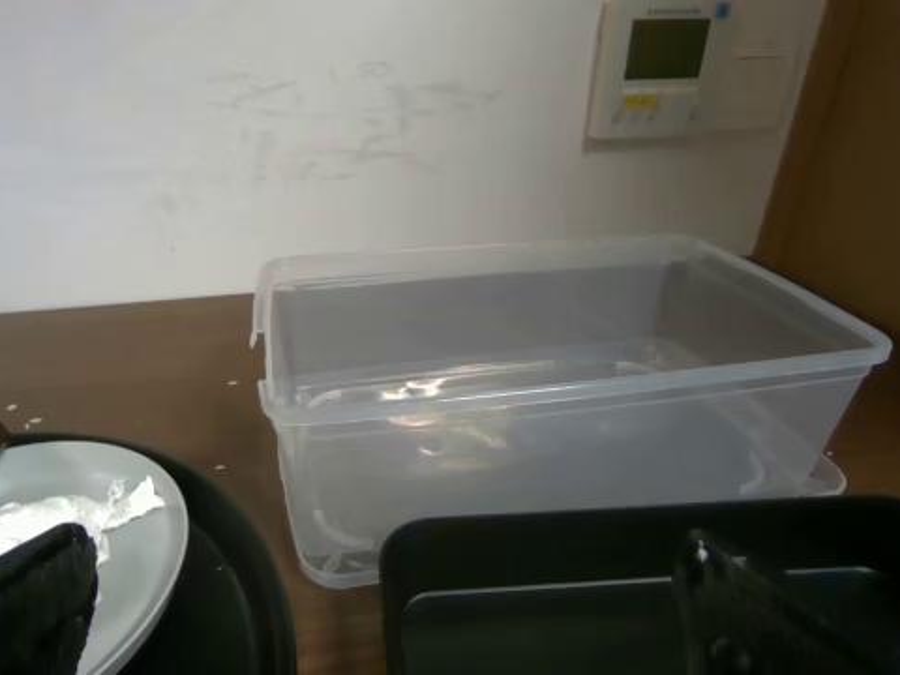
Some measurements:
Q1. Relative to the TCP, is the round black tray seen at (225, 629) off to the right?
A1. no

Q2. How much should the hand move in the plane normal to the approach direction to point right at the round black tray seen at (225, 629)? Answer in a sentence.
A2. The in-plane displacement from the gripper axis to the round black tray seen at (225, 629) amounts to 0.072 metres to the left and 0.169 metres down.

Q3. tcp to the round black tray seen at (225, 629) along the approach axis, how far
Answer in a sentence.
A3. In the pointing direction, the distance still to close between the jaws and the round black tray seen at (225, 629) is 0.127 metres.

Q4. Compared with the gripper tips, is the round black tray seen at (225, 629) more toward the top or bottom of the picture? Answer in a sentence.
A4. The round black tray seen at (225, 629) is closer to the bottom edge than the gripper tips.

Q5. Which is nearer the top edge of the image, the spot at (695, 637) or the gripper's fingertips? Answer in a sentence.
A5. The gripper's fingertips are closer to the top edge than the spot at (695, 637).

